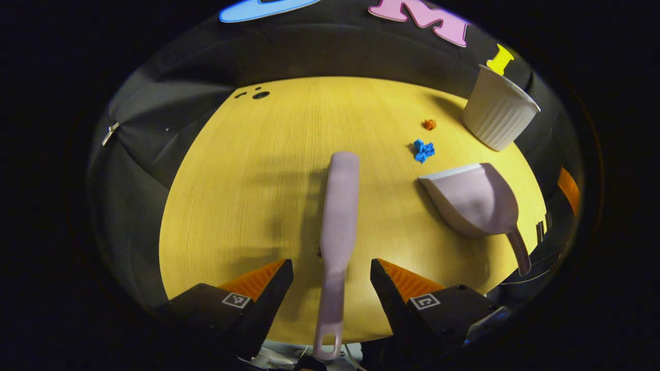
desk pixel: column 247, row 180
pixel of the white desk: No white desk in this image
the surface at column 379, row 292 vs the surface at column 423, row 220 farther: The surface at column 423, row 220
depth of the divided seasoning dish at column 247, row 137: No divided seasoning dish in view
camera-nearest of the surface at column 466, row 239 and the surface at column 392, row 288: The surface at column 392, row 288
